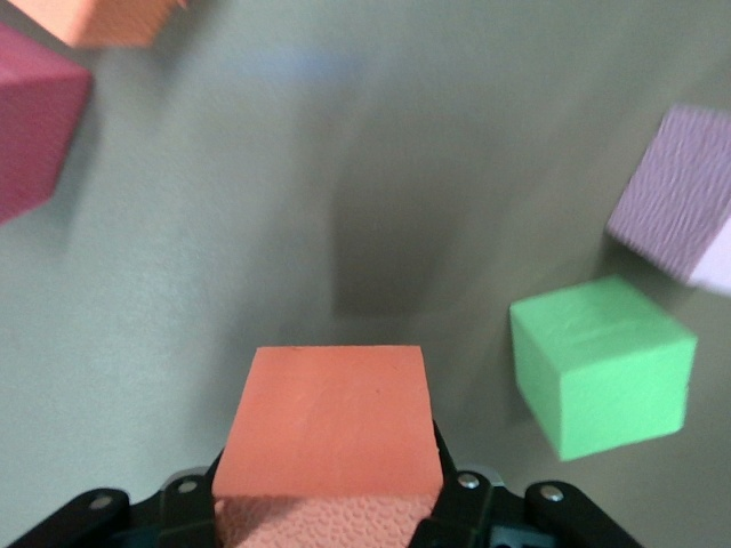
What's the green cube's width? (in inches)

3.7 inches

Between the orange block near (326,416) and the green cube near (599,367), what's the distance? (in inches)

4.9 inches

